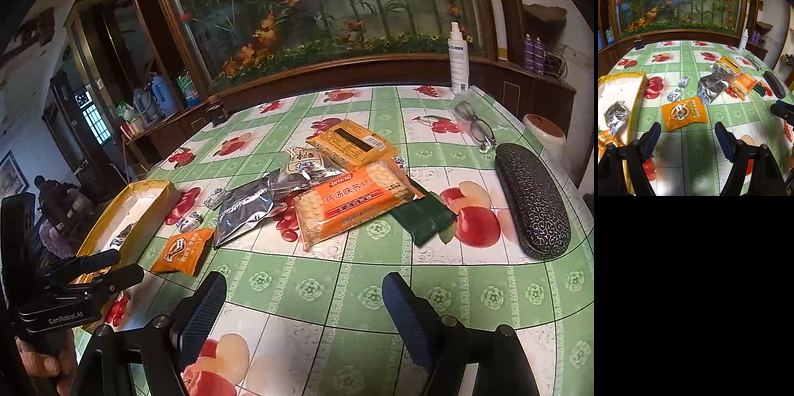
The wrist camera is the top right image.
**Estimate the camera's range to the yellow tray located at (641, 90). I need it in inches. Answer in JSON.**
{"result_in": 7.2}

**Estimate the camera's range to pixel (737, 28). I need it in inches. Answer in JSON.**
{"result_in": 40.0}

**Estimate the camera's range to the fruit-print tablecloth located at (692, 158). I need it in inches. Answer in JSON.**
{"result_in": 5.4}

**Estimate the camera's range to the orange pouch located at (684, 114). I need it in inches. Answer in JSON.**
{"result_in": 7.1}

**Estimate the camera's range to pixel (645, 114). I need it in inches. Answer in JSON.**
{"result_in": 7.1}

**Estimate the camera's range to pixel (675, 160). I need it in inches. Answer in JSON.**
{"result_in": 5.1}

